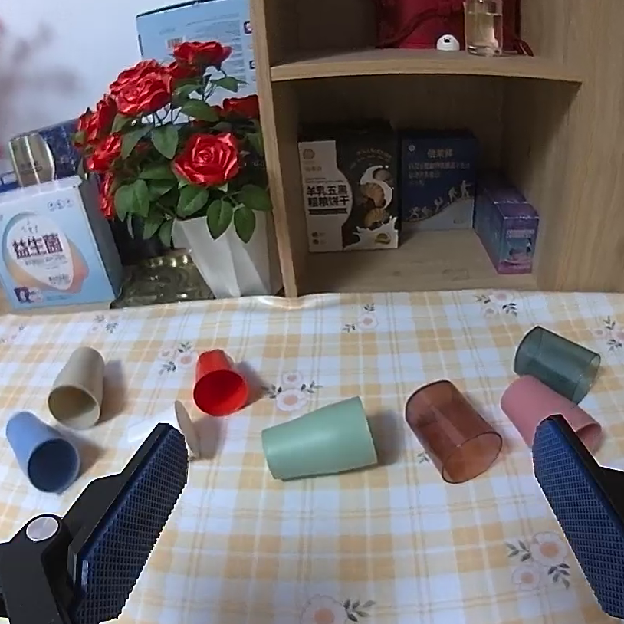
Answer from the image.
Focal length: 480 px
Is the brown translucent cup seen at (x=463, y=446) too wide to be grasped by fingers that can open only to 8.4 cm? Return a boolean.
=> false
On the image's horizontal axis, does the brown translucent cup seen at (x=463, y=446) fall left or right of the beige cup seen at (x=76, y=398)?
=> right
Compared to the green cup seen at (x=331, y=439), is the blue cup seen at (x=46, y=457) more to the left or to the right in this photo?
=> left
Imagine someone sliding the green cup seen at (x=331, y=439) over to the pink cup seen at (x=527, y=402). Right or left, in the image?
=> right
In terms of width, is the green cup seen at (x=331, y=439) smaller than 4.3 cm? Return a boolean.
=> false
